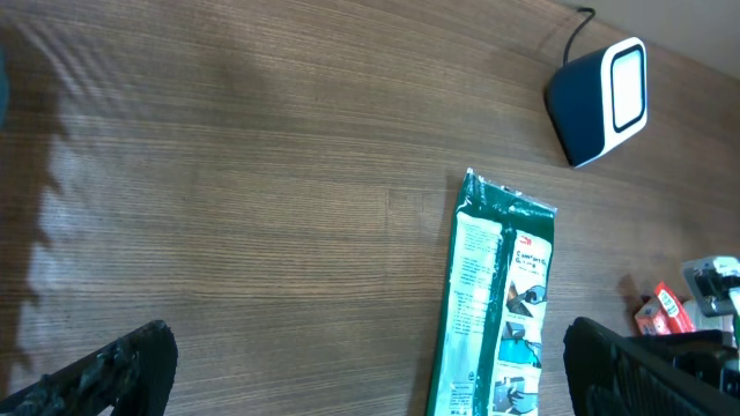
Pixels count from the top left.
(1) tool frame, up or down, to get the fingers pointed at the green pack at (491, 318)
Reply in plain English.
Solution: Move down.
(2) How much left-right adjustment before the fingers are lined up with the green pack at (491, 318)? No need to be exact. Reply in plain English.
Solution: For the green pack at (491, 318): 0.12m right.
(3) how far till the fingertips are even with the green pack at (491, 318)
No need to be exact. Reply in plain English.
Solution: Still 0.21m.
